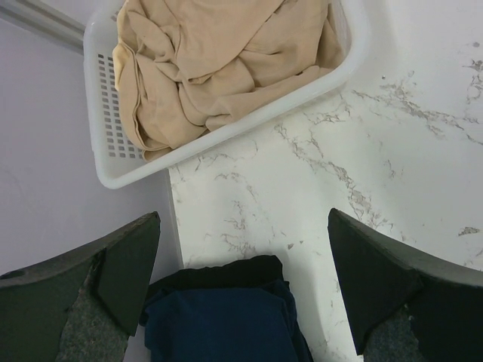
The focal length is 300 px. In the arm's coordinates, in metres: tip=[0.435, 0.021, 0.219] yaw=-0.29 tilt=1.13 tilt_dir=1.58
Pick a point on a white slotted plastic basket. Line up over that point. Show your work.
White slotted plastic basket: at (121, 166)
Where the gripper would land: (345, 224)
Error right in the picture ≈ -0.266 m
Error up in the picture ≈ 0.080 m
Picture right, in the arm's axes = (cos(yaw), sin(yaw)) = (cos(-0.29), sin(-0.29)) = (0.958, -0.286)
Picture up, in the arm's axes = (-sin(yaw), cos(yaw)) = (0.286, 0.958)
Move = error right × picture right + error up × picture up = -0.266 × (0.958, -0.286) + 0.080 × (0.286, 0.958) = (-0.232, 0.153) m
Goal = tip + move = (0.435, 0.021) + (-0.232, 0.153) = (0.203, 0.174) m
Distance to move = √((-0.232)² + 0.153²) = 0.278 m
Lined up already (within 0.02 m)? 0.278 ≥ 0.02, so no
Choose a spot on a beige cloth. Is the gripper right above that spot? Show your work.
Beige cloth: at (198, 63)
Where the gripper would land: (345, 224)
Error right in the picture ≈ -0.134 m
Error up in the picture ≈ 0.187 m
Picture right, in the arm's axes = (cos(yaw), sin(yaw)) = (cos(-0.29), sin(-0.29)) = (0.958, -0.286)
Picture up, in the arm's axes = (-sin(yaw), cos(yaw)) = (0.286, 0.958)
Move = error right × picture right + error up × picture up = -0.134 × (0.958, -0.286) + 0.187 × (0.286, 0.958) = (-0.075, 0.217) m
Goal = tip + move = (0.435, 0.021) + (-0.075, 0.217) = (0.360, 0.238) m
Distance to move = √((-0.075)² + 0.217²) = 0.230 m
Lined up (within 0.02 m)? 0.230 ≥ 0.02, so no
